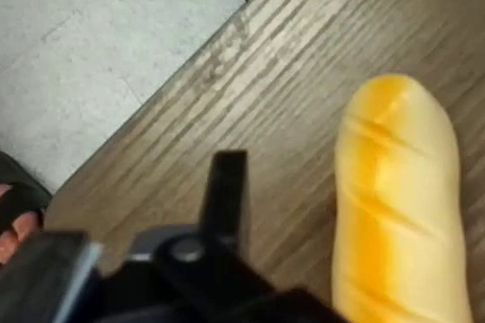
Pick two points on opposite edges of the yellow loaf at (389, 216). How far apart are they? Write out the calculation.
Physical size ≈ 2.9 cm
Edge pixels: (337, 221), (459, 210)
Size in the image = √((459 - 337)² + (221 - 210)²) = 122 px
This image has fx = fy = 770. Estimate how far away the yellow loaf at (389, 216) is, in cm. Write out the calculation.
Distance from the camera = focal length × physical size / size in the image = 770 × 2.9 / 122 = 18.3 cm
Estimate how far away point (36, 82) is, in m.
0.926
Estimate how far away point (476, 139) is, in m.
0.201
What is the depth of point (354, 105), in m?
0.198
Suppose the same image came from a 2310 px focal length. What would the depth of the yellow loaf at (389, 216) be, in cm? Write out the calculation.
Distance from the camera = focal length × physical size / size in the image = 2310 × 2.9 / 122 = 54.9 cm
